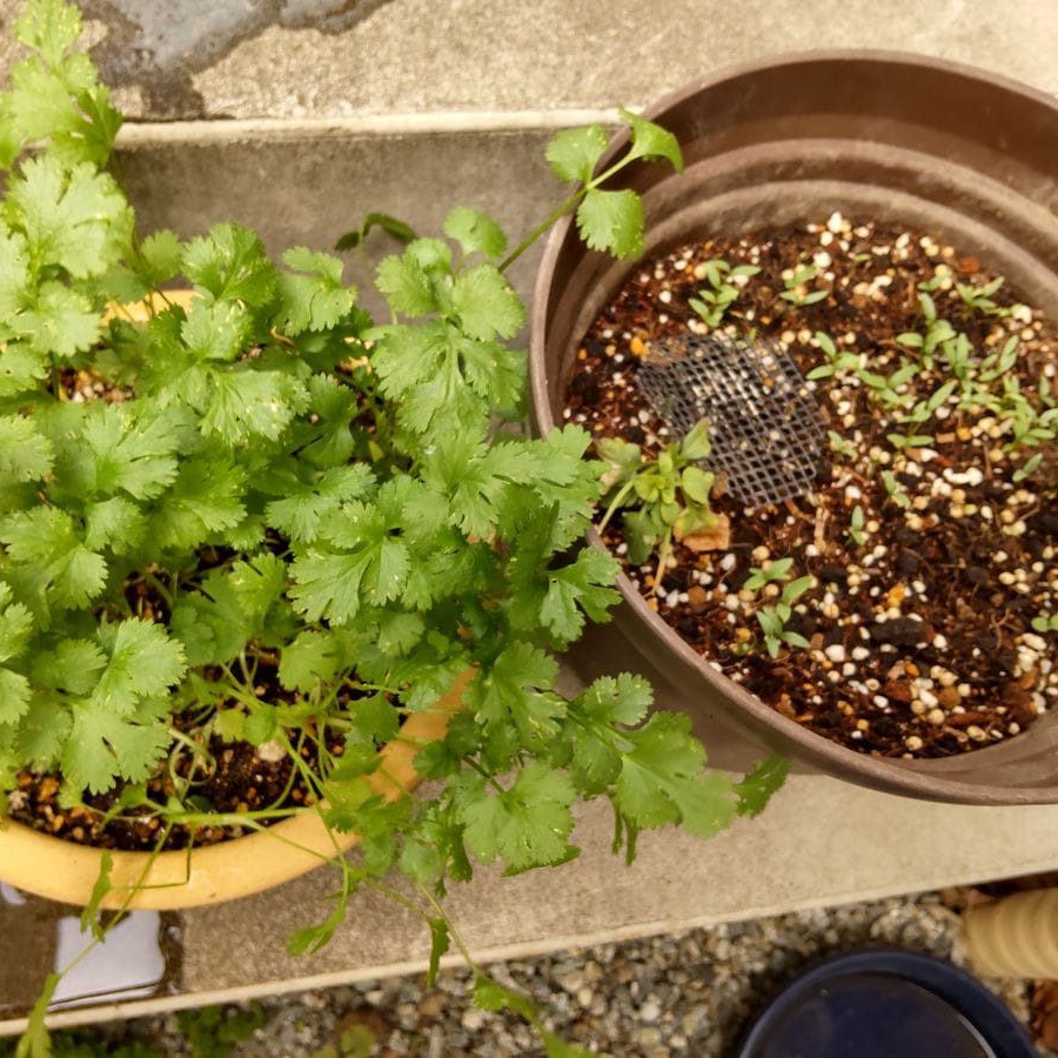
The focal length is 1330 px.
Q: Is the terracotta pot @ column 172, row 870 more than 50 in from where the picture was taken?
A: No.
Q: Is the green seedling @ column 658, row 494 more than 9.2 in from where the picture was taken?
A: Yes.
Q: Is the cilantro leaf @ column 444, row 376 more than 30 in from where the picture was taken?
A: No.
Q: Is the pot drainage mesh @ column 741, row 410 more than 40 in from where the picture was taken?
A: No.
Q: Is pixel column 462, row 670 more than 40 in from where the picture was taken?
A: No.
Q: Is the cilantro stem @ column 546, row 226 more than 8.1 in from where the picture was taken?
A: Yes.
